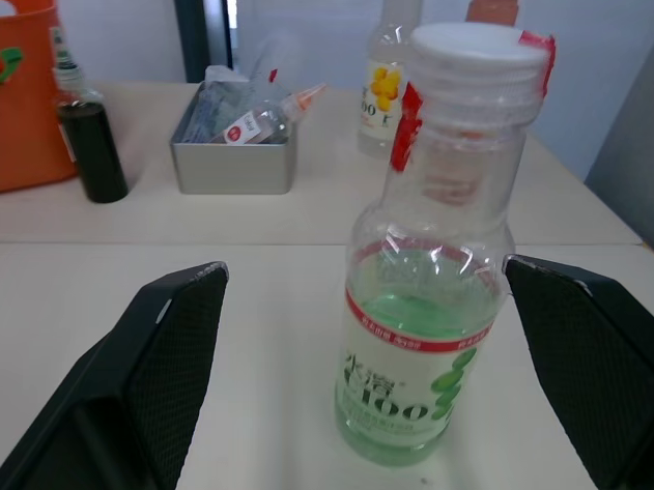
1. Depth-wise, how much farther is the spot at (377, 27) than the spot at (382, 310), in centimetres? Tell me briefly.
Roughly 26.2 centimetres.
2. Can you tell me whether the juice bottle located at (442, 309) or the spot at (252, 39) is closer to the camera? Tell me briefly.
The nearer one is the juice bottle located at (442, 309).
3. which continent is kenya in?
africa
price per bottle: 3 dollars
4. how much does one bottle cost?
one bottle costs 3 dollars.
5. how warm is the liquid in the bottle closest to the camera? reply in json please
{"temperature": null, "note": "can't tell from a photo"}
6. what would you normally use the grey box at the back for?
it's normally used for holding and storing small items.
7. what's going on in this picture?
a clear bottle with some green liquid in it stands on a white table between two black gripper fingers, with a few other containers behind it.
